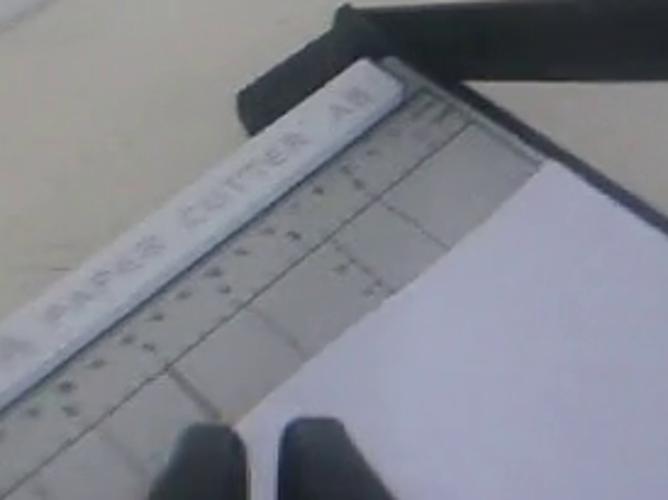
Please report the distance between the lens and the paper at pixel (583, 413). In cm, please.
Somewhere near 30.0 centimetres.
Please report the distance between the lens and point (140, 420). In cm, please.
Somewhere near 29.4 centimetres.
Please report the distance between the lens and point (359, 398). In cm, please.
Somewhere near 30.2 centimetres.
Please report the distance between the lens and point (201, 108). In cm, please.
Somewhere near 40.2 centimetres.
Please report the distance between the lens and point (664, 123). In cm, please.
Somewhere near 38.9 centimetres.
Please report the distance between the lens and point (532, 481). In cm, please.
Somewhere near 28.9 centimetres.
